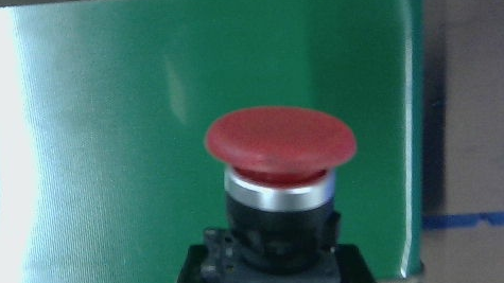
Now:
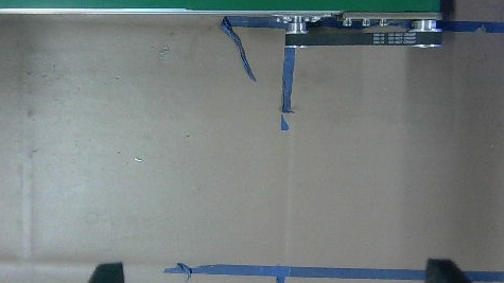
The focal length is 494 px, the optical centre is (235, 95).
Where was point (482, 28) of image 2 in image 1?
[485, 220]
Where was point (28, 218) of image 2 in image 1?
out of view
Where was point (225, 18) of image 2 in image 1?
hidden
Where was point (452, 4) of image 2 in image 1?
[441, 192]
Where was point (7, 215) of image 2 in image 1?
out of view
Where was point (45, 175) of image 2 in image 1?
out of view
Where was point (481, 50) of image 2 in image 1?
[483, 250]
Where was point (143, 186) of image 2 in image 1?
out of view
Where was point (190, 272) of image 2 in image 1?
out of view
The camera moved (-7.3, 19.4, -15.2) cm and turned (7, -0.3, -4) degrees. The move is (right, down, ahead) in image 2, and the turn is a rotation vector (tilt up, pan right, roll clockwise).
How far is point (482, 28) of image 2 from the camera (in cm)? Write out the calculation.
Match in image 1: (485, 220)
Lens distortion: small
With the camera's turn undone = (485, 220) rotated by (-7, 0.3, 4) degrees = (487, 305)
Shift in y = 305 − 28 = 277 px
Pixels from centre = 305 − 95 = 210 px
Depth = (focal length × move down − pixels from centre × move ahead) ÷ shift = (494 × 19.4 − 210 × (-15.2)) ÷ 277 = (9583.6 − (-3192)) ÷ 277 = 12775.6 ÷ 277 = 46.1 cm
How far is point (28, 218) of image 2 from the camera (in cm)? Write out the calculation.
Match in image 1: out of view, so can't triangulate
Depth ≈ 47.7 cm
